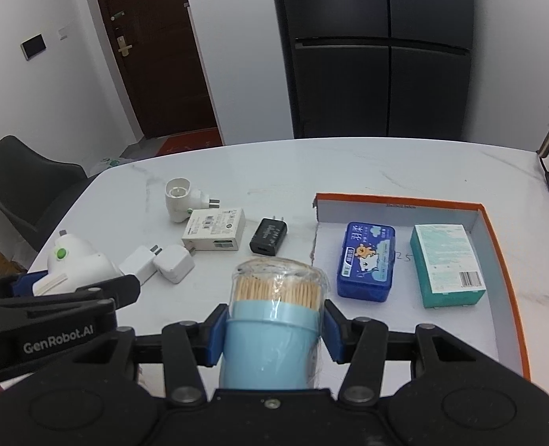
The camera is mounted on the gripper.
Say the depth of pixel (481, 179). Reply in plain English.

About 43.0 cm from the camera.

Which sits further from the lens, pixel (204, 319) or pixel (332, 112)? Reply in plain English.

My answer is pixel (332, 112).

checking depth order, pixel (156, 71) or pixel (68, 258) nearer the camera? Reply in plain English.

Pixel (68, 258) is closer to the camera.

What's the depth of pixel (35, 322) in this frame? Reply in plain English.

About 7.5 cm.

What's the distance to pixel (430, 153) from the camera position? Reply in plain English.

That's 49.8 cm.

